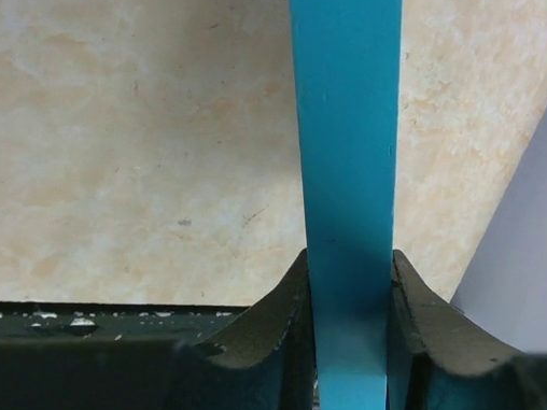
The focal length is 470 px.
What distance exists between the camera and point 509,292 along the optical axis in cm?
75.5

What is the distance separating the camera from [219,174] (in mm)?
404

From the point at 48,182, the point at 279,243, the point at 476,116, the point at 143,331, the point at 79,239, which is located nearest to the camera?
the point at 48,182

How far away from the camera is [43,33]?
29.6cm

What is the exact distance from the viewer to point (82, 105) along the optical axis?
12.78 inches

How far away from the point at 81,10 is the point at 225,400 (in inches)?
12.09

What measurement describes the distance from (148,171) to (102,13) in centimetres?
11.2

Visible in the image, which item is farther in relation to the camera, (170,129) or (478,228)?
(478,228)

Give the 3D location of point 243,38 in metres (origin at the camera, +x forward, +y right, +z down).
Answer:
(0.364, -0.021, -0.128)

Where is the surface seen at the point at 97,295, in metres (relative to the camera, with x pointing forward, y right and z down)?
(0.388, -0.133, 0.070)

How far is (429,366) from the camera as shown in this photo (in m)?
0.064

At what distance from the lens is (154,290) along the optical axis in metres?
0.415

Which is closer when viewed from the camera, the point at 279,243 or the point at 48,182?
the point at 48,182

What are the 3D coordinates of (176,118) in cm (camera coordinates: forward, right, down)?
(36.3, -7.0, -6.4)

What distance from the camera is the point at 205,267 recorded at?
0.436 meters

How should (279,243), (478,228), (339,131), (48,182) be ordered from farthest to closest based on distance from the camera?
1. (478,228)
2. (279,243)
3. (48,182)
4. (339,131)

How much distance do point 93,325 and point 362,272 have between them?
0.332 meters

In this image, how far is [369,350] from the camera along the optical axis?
0.416ft

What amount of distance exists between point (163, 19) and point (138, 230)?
0.519 feet

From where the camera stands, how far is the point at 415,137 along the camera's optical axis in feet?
1.751

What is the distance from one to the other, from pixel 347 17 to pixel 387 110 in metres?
0.020

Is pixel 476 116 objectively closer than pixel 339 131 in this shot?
No

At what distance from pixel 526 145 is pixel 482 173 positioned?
4.77 inches
